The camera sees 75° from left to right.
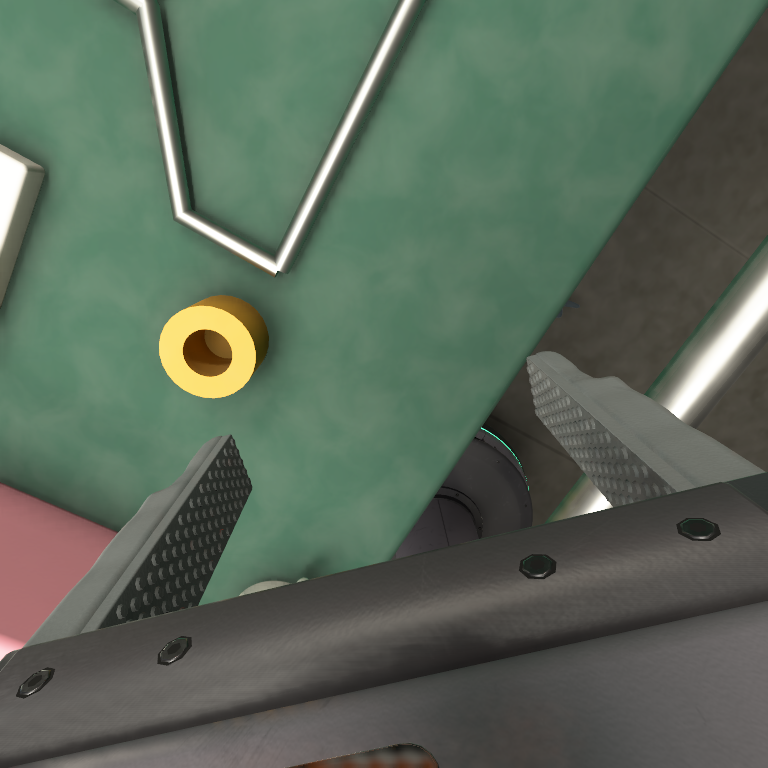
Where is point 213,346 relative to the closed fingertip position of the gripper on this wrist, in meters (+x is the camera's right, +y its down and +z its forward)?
(-0.142, -0.046, 0.228)

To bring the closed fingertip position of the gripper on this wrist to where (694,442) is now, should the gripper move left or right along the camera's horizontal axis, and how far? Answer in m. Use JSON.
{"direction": "right", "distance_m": 0.062}

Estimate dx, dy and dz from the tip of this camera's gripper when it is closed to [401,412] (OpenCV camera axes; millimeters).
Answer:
(15, 10, 251)

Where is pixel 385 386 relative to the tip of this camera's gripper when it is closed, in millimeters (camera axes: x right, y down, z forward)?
(1, -13, 243)

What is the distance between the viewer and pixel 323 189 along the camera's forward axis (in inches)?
14.28

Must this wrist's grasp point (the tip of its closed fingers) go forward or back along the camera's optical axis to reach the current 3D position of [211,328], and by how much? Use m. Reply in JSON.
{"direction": "forward", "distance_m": 0.173}

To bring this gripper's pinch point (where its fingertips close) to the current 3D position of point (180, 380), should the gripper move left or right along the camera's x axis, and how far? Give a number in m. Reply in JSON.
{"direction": "left", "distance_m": 0.151}

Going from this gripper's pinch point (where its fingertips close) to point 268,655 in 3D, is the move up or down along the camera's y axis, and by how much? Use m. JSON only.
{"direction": "down", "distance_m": 0.019}

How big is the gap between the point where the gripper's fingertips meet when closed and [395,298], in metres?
0.23

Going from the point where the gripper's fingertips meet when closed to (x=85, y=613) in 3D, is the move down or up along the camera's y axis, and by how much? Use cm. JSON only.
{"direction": "down", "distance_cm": 3.1}

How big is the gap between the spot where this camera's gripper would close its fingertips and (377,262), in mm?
237

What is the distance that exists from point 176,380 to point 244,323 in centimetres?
6.8

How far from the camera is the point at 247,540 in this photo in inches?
18.67

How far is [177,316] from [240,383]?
2.54 inches

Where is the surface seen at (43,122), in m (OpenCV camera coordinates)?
(-0.245, -0.188, 0.357)

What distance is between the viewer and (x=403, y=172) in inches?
14.72

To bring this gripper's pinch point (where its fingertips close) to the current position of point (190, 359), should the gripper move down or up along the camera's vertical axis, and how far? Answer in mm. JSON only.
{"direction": "up", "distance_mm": 34}

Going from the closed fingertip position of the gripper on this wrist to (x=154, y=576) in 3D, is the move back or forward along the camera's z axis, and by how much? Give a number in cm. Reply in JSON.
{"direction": "back", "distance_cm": 6.9}

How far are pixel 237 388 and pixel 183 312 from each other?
0.217 feet

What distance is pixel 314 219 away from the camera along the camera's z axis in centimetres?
37.3
